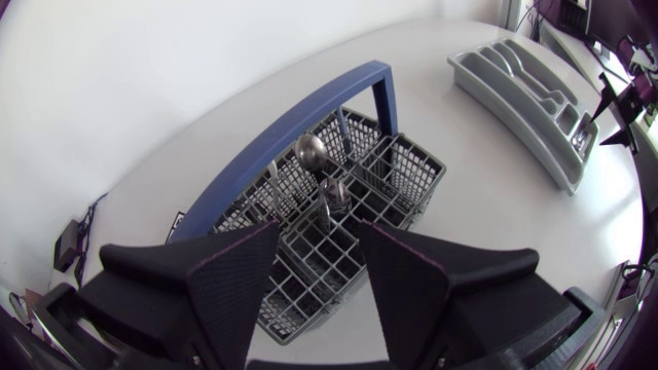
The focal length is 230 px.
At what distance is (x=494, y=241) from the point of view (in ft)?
0.799

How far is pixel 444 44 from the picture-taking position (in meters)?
0.502

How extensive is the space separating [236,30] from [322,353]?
0.631m

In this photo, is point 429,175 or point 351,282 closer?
point 351,282

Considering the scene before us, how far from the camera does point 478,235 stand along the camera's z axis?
0.255 m

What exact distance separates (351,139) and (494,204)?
0.241 m

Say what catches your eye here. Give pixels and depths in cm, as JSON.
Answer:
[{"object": "blue handle", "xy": [284, 126], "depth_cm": 13.1}, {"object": "metal spoon", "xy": [311, 153], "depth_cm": 20.7}]

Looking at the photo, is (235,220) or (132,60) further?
(132,60)

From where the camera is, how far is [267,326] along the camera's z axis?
6.02 inches

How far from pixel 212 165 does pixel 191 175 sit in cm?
5.6

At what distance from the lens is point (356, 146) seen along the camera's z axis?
0.772 feet

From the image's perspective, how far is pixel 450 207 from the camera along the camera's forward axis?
11.36 inches

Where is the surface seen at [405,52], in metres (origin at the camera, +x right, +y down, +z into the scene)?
(0.216, -0.288, 0.505)

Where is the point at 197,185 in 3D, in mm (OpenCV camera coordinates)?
(-243, 36, 422)

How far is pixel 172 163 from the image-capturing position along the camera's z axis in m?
0.482

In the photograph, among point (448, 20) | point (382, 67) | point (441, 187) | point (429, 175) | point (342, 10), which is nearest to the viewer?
point (382, 67)

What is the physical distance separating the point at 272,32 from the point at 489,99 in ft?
1.657

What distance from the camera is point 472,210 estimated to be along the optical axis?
0.907ft
